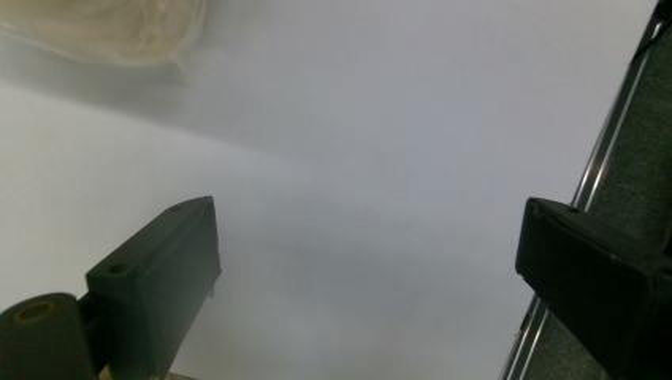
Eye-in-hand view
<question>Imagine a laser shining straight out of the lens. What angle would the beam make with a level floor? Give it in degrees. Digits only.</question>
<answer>81</answer>
